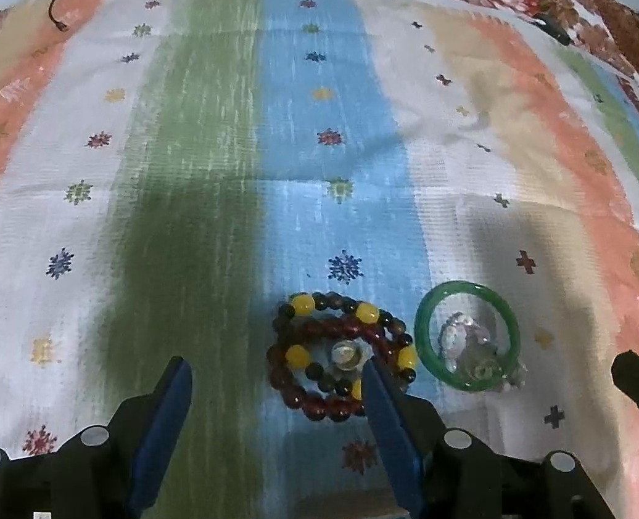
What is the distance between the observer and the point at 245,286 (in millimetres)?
226

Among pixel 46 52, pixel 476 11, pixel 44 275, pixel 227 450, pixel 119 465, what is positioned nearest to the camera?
pixel 119 465

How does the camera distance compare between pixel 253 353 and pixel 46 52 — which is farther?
pixel 46 52

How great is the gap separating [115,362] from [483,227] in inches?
10.73

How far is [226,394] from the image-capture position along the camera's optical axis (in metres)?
0.194

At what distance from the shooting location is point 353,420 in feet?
0.666

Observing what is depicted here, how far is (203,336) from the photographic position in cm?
20.6

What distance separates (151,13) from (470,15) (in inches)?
18.56

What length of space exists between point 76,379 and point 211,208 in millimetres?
141

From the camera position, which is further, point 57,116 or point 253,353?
point 57,116

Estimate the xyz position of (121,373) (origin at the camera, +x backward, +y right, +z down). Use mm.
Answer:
(-186, -110, 64)

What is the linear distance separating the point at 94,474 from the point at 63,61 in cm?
42.6

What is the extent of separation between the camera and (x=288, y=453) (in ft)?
0.613

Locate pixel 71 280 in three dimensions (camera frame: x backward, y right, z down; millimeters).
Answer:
(-203, -157, 12)

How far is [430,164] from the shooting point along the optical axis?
0.972 ft

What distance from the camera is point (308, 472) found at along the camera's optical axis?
184 mm

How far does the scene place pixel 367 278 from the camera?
0.244 meters

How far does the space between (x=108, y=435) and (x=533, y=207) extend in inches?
13.44

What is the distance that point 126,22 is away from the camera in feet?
1.125

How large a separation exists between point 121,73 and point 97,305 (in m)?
0.241

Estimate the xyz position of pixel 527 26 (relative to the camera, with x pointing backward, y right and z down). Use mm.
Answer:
(-524, 396, -427)

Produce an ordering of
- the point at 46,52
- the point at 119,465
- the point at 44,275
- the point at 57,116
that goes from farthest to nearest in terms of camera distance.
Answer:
the point at 46,52
the point at 57,116
the point at 44,275
the point at 119,465

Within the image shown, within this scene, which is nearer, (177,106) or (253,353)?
(253,353)
